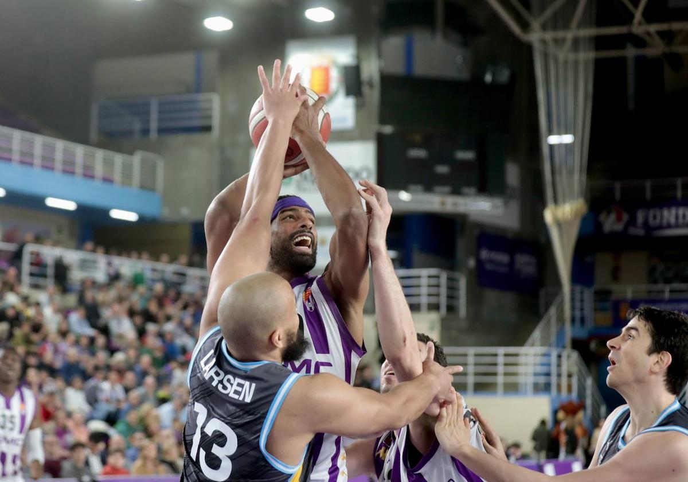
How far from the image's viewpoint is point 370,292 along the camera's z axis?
1994cm

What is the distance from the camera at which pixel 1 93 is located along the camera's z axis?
24000mm

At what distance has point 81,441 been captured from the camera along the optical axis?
35.8 feet

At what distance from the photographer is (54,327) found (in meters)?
15.3

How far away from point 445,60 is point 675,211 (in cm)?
797

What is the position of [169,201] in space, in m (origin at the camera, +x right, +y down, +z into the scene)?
(-4.63, -1.06, 23.72)

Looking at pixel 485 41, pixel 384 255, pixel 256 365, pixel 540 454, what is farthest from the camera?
pixel 485 41

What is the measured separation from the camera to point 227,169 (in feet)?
73.9

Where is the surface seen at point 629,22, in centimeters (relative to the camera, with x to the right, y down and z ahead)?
(604, -462, 1888)

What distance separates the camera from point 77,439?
1122 cm

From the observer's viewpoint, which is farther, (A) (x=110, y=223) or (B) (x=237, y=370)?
(A) (x=110, y=223)

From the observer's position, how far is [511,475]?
357cm

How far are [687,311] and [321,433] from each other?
23.3 meters

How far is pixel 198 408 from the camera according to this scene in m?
3.14

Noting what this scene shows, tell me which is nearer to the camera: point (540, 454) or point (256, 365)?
point (256, 365)

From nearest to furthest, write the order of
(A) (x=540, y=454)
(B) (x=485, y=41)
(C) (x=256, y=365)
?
(C) (x=256, y=365)
(A) (x=540, y=454)
(B) (x=485, y=41)

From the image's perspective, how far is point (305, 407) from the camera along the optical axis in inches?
115

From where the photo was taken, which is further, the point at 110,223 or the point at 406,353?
the point at 110,223

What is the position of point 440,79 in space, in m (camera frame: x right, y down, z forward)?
(2.29, -3.85, 21.27)

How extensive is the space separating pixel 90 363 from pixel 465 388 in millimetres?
10160

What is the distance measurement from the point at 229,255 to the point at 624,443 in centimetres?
193

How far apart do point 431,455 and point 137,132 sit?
22483mm

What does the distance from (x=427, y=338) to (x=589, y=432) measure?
1654 cm
